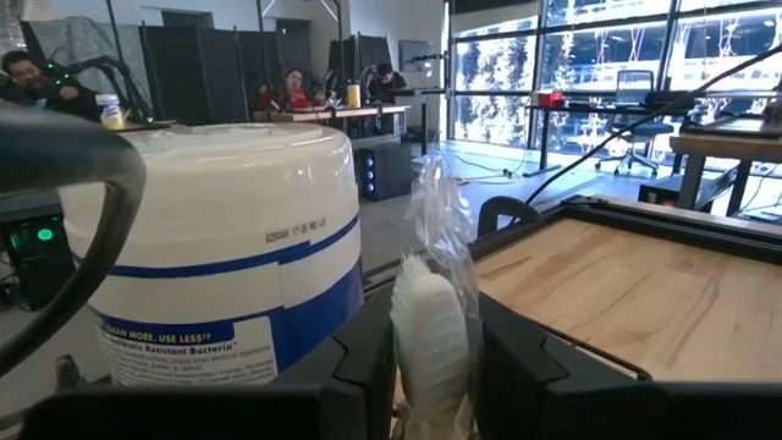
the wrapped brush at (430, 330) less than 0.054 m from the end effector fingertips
yes
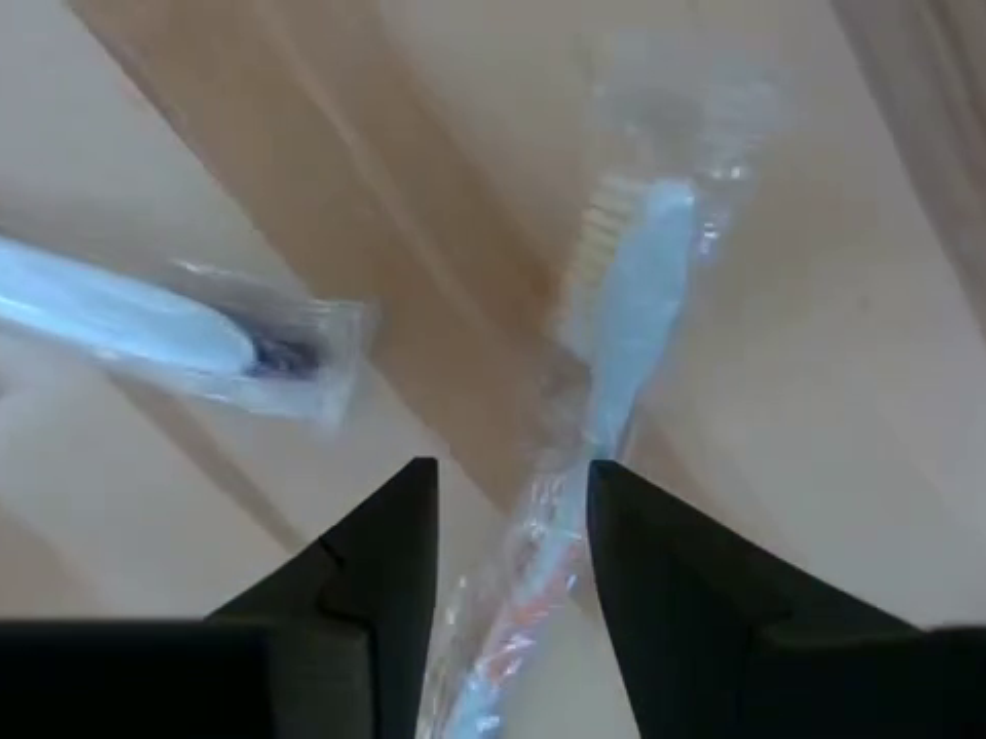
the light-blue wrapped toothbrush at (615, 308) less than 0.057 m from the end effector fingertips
yes
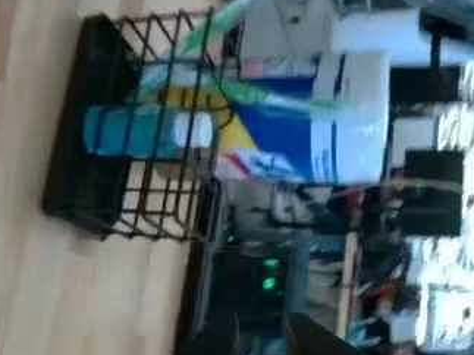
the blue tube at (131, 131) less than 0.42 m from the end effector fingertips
yes
